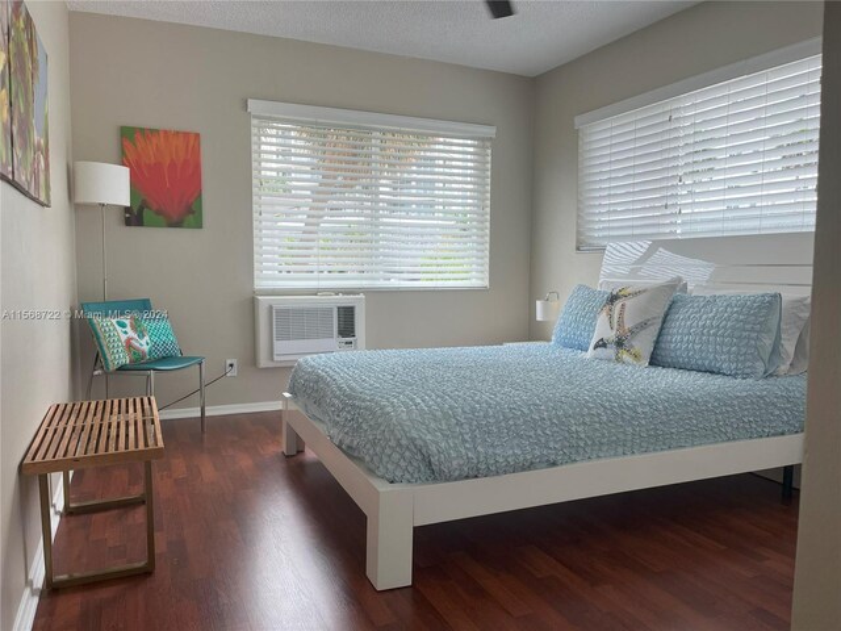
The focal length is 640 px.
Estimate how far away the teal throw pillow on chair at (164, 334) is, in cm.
393.8
